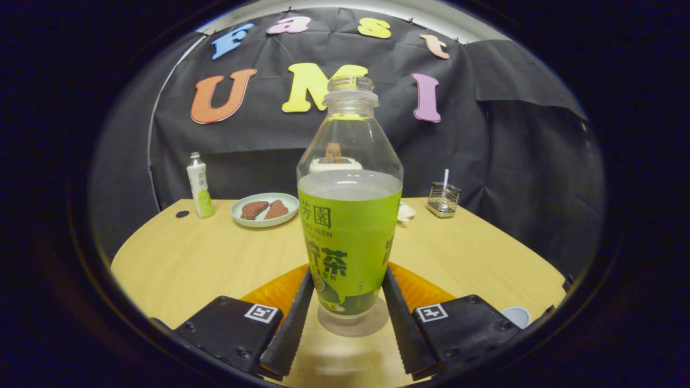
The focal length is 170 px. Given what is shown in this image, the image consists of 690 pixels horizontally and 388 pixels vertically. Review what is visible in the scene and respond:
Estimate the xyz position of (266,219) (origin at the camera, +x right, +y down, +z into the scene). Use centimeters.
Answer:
(-20.4, 6.1, 38.9)

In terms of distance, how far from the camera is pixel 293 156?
56.2 centimetres

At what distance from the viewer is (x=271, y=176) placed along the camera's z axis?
57.0cm

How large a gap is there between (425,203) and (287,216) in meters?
0.47

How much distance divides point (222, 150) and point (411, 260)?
701 mm

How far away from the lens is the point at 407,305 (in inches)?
3.01

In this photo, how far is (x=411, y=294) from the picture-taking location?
8.8cm

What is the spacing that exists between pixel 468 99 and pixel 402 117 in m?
0.49

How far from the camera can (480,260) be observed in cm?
25.3

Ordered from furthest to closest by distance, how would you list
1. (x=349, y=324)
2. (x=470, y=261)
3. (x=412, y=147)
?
(x=412, y=147)
(x=470, y=261)
(x=349, y=324)

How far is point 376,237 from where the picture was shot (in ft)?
0.28

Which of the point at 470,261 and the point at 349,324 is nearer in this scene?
the point at 349,324

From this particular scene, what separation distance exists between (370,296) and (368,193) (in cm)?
9.3

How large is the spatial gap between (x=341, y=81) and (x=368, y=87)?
0.055ft

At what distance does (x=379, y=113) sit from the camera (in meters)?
0.58

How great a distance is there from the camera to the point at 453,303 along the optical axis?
6.1cm

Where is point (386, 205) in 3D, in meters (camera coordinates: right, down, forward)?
(0.018, 0.005, 0.084)

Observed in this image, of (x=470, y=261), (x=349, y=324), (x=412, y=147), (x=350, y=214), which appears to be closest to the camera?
(x=350, y=214)

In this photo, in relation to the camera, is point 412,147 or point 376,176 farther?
point 412,147

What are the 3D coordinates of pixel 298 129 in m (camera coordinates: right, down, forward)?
(-0.179, -0.271, 0.543)

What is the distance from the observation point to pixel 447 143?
680 millimetres

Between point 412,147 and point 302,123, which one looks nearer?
point 302,123

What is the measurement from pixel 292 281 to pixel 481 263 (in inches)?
13.39
